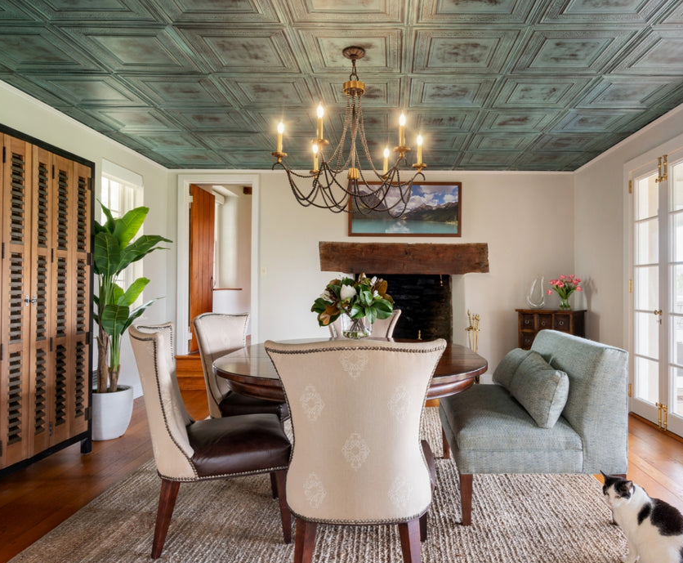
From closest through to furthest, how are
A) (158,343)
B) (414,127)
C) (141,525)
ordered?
1. (158,343)
2. (141,525)
3. (414,127)

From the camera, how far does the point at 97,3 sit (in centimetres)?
235

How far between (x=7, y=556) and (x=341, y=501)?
144cm

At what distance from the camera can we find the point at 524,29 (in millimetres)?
2454

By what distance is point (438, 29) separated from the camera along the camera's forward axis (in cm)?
248

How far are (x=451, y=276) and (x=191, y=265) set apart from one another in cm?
295

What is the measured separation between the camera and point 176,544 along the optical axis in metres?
2.00

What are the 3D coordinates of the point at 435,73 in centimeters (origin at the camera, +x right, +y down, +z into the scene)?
(56, -124, 297)

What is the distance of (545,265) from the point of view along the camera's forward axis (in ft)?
17.5

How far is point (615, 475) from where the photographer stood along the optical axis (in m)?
2.09

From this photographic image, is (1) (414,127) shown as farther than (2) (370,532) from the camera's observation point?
Yes

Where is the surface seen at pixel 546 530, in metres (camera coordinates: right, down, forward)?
(0.89, 1.08, 2.05)

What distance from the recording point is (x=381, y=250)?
5322 mm

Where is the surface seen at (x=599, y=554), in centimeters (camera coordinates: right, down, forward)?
(101, 107, 185)

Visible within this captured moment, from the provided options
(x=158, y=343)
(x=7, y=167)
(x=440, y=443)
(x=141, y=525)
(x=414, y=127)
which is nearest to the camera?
(x=158, y=343)

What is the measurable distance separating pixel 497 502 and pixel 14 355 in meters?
2.61

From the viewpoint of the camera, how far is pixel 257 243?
5.47 m

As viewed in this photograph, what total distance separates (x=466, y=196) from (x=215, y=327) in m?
3.44

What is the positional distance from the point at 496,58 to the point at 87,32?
2.17m

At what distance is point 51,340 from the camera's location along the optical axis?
2.94 metres

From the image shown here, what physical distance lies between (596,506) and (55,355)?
10.1ft

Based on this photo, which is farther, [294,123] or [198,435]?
[294,123]

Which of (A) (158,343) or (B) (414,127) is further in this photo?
(B) (414,127)
